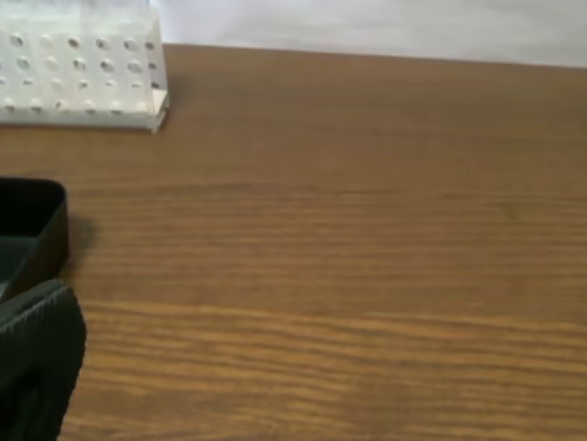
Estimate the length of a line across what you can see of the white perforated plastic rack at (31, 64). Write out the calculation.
Physical size ≈ 10.0 cm
Edge pixels: (37, 122), (40, 3)
Size in pixels = sqrt((40 - 37)^2 + (122 - 3)^2) = 119 px
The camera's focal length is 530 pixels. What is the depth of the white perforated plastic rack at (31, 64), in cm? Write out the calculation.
Distance from the camera = focal length * physical size / size in pixels = 530 * 10.0 / 119 = 44.5 cm
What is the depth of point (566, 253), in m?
0.365
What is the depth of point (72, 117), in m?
0.460
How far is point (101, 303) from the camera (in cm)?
30.6
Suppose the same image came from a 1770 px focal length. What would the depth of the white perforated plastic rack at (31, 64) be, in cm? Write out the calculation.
Distance from the camera = focal length * physical size / size in pixels = 1770 * 10.0 / 119 = 148.7 cm
